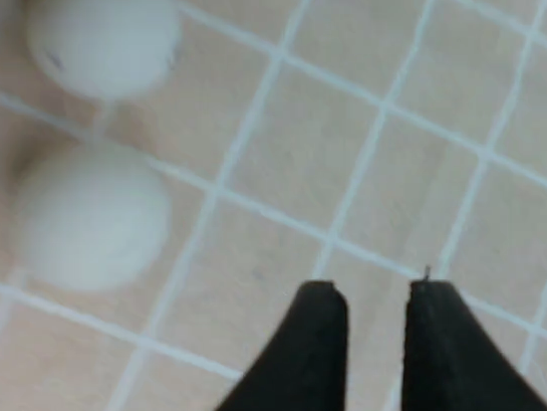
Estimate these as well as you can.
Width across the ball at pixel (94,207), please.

3.5 cm

